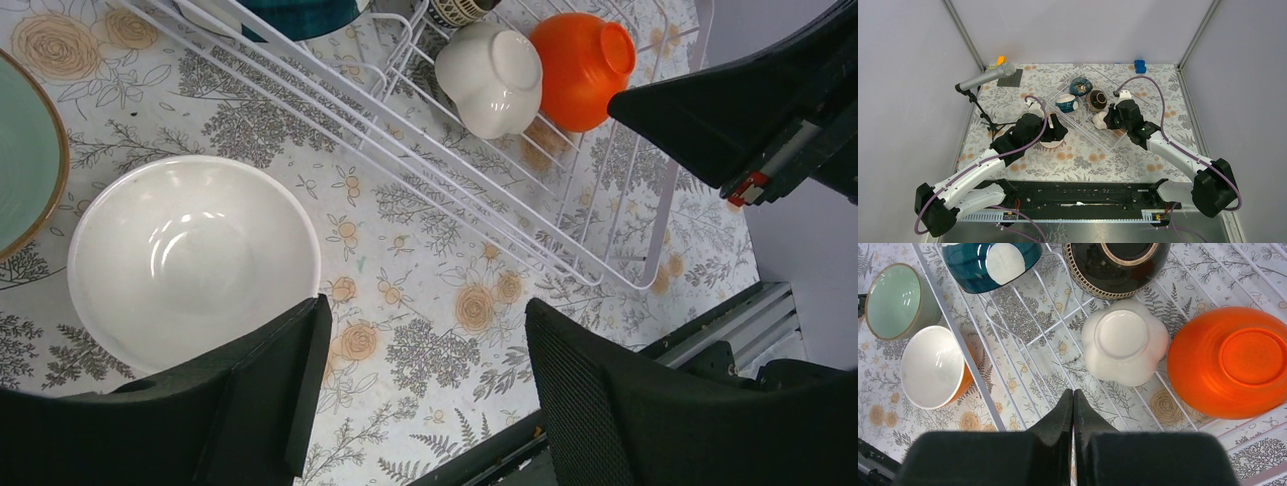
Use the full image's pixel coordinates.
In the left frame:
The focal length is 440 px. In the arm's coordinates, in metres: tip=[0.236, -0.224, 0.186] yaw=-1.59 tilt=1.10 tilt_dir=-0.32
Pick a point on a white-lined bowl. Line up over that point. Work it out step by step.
White-lined bowl: pixel (192, 258)
Spot straight below the gripper: (299, 306)
Offset right in the picture: about -0.068 m
Offset up in the picture: about 0.029 m
Picture right, in the arm's axes = (cos(yaw), sin(yaw)) = (cos(-1.59), sin(-1.59)) = (-0.019, -1.000)
Picture up, in the arm's axes = (-sin(yaw), cos(yaw)) = (1.000, -0.019)
Move = offset right * picture right + offset up * picture up = -0.068 * (-0.019, -1.000) + 0.029 * (1.000, -0.019) = (0.030, 0.067) m
Goal = tip + move = (0.236, -0.224) + (0.030, 0.067) = (0.266, -0.157) m
Distance to move = sqrt(0.030^2 + 0.067^2) = 0.073 m
Already lined up (within 0.02 m)? 0.073 >= 0.02, so no
